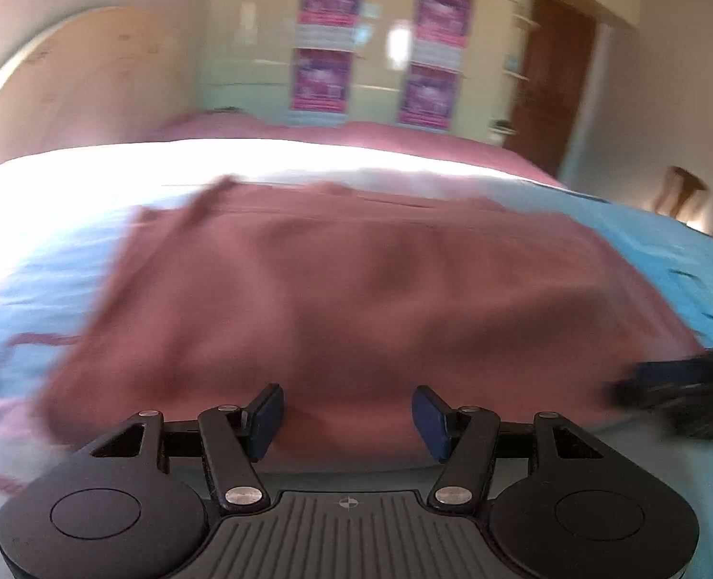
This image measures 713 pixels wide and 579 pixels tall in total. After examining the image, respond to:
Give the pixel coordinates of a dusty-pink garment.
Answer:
(373,301)

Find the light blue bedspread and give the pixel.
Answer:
(27, 282)

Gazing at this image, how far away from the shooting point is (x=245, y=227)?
23.9 cm

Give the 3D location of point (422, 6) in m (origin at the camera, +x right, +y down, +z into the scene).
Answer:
(0.439, -1.871, 1.792)

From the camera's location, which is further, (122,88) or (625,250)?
(122,88)

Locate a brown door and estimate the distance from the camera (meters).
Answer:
[554,72], 2.418 meters

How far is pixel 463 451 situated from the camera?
7.7 cm

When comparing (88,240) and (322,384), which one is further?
(88,240)

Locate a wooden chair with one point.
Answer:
(679, 191)

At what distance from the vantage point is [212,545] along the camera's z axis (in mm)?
46

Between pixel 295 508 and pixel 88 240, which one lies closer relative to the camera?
pixel 295 508

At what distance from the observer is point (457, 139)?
177.7 centimetres

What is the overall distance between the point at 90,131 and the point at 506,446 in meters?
1.271

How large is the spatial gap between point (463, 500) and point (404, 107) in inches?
101.20

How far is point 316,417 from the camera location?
0.143 metres

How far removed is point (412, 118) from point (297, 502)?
2603 mm

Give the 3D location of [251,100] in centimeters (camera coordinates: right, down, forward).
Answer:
(-67.9, -125.4, 206.4)

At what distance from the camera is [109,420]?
131 mm

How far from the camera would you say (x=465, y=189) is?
17.33 inches

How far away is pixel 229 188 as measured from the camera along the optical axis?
304 mm

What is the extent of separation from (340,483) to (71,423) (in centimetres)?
13.3
